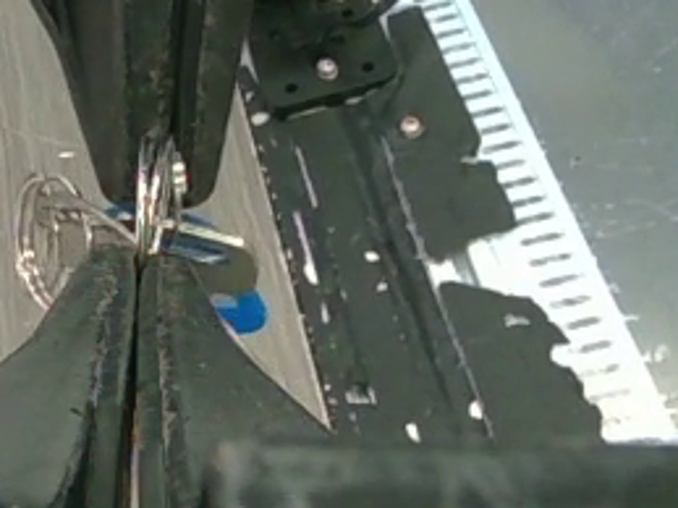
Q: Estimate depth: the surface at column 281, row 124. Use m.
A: about 0.575 meters
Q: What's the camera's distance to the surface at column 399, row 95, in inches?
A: about 22.7 inches
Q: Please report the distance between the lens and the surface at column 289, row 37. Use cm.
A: about 59.2 centimeters
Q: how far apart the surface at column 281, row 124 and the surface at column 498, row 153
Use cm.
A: about 10.7 centimeters
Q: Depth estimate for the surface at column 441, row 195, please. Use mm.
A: about 542 millimeters
